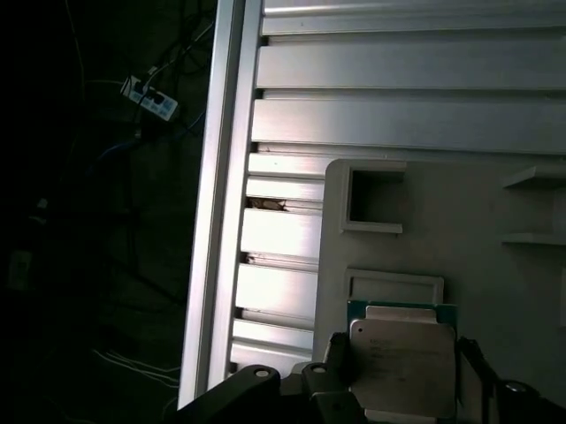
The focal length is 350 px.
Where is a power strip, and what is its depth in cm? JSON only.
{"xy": [156, 102], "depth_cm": 104.9}
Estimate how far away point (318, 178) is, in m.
0.23
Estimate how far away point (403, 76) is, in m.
0.23
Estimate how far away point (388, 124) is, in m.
0.23
